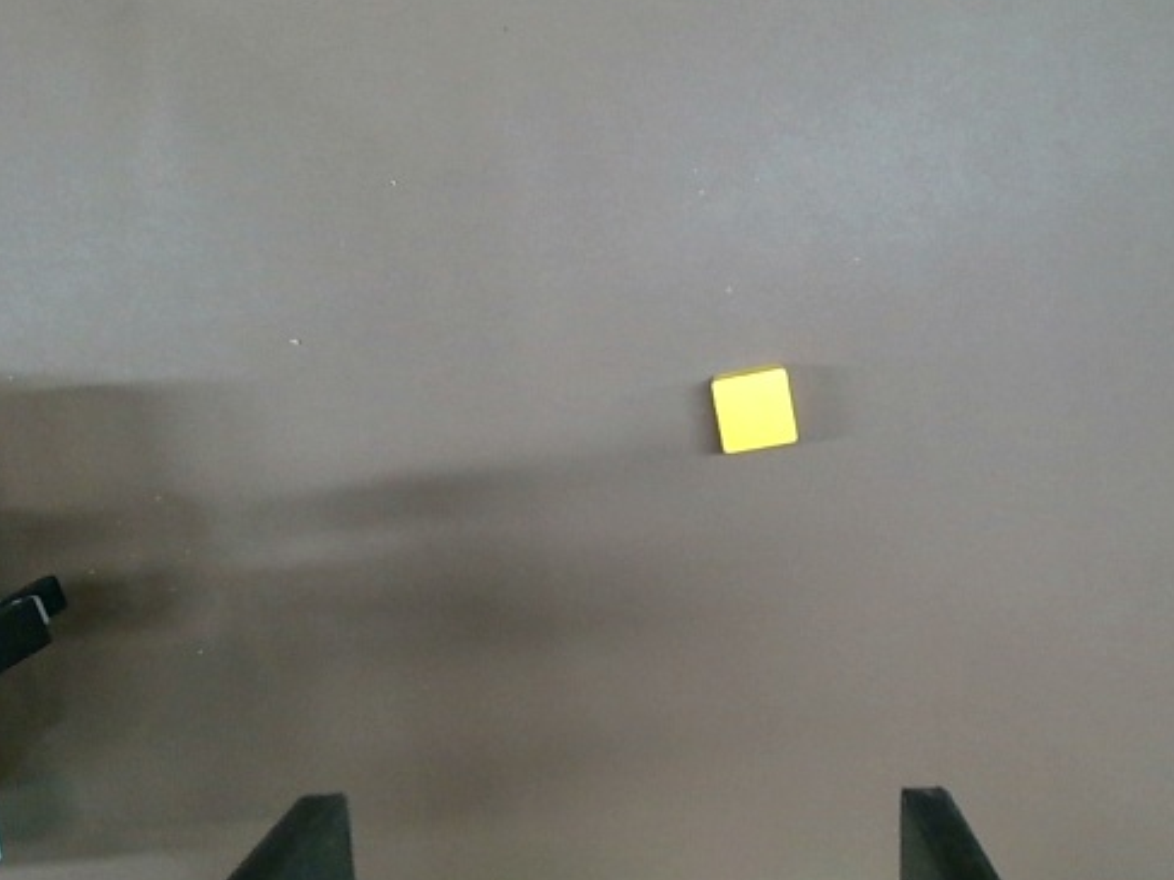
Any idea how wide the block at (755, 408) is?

2.0 inches

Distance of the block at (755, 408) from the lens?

24.7 inches

